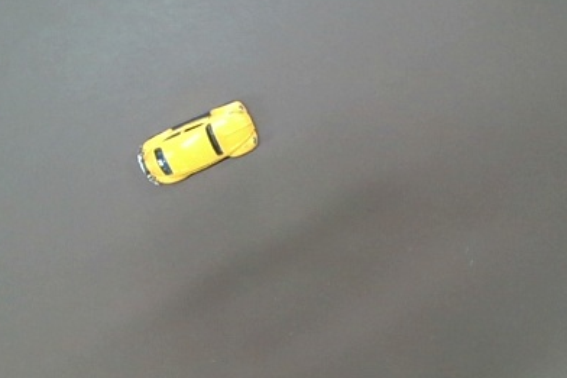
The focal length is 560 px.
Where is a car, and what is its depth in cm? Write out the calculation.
Pixel: (197, 142)
Endpoints: (141, 168), (254, 121)
Size in pixels = √((254 - 141)² + (168 - 121)²) = 122 px
Physical size ≈ 11.0 cm
Distance from the camera = focal length × physical size / size in pixels = 560 × 11.0 / 122 = 50.5 cm
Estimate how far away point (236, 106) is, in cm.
50.5
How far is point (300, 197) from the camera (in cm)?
55.2
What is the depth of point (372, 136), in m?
0.54
